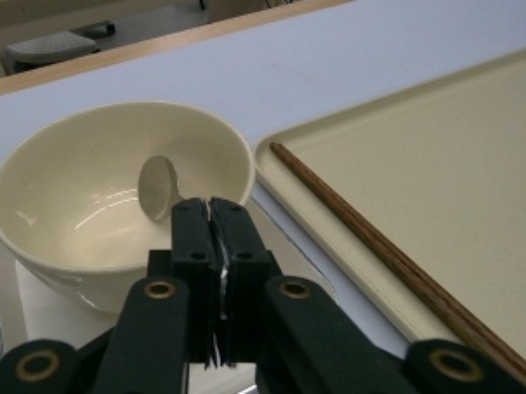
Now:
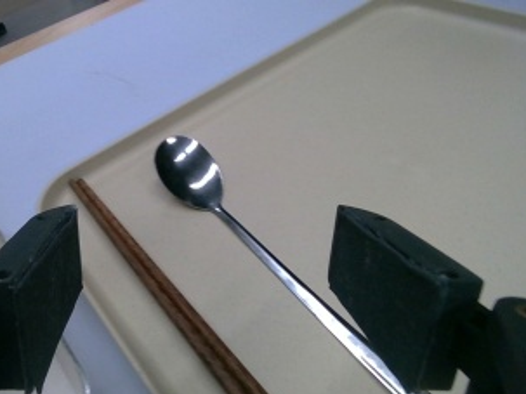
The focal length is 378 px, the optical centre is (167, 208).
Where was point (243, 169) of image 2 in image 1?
[436, 161]
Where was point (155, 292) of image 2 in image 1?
[370, 239]
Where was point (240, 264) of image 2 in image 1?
[445, 234]
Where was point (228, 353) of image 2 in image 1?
[451, 295]
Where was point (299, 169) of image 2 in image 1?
[494, 169]
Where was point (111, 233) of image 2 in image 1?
[320, 189]
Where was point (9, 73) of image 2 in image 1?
[191, 54]
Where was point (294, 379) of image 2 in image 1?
[515, 330]
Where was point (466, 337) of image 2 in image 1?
on the gripper
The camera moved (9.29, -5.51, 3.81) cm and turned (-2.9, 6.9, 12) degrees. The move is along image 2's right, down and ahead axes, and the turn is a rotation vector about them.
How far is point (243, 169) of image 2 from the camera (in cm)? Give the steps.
In image 1: (436, 161)
Lens distortion: small
Corrected for the turn = (436, 161) rotated by (2.9, -6.9, -12) degrees = (359, 98)
Disparity in x = 359 - 243 = 116 px
Pixels from centre = 359 - 167 = 192 px
Depth = (focal length * move right - pixels from centre * move ahead) / disparity = (378 * 9.29 - 192 * 3.81) / 116 = (3511.62 - 731.52) / 116 = 2780.1 / 116 = 24.0 cm
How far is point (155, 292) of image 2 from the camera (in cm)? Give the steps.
In image 1: (370, 239)
Lens distortion: small
Corrected for the turn = (370, 239) rotated by (2.9, -6.9, -12) degrees = (315, 183)
Disparity in x = 315 - 155 = 160 px
Pixels from centre = 315 - 167 = 148 px
Depth = (focal length * move right - pixels from centre * move ahead) / disparity = (378 * 9.29 - 148 * 3.81) / 160 = (3511.62 - 563.88) / 160 = 2947.74 / 160 = 18.4 cm
